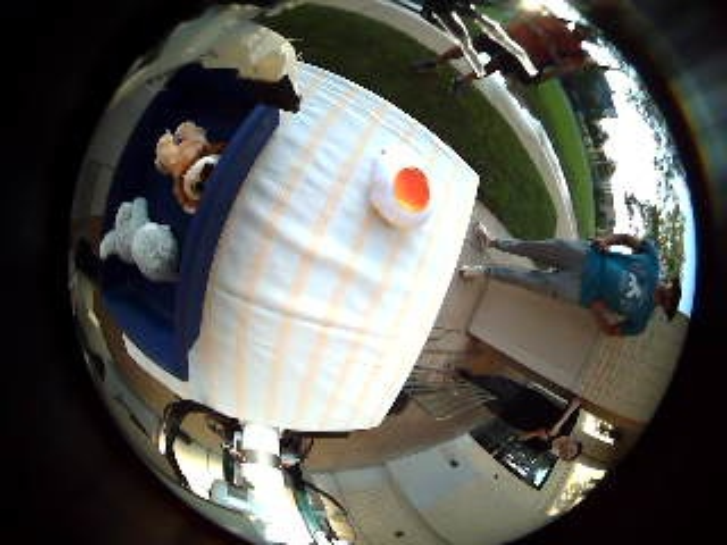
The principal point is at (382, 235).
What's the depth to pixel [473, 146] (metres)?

roughly 1.307m

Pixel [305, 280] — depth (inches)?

roughly 9.4in

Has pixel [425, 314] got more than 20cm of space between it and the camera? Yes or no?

yes

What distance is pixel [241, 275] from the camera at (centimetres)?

roughly 20.1cm

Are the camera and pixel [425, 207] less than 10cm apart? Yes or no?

no

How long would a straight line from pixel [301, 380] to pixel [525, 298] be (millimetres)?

roughly 1664mm

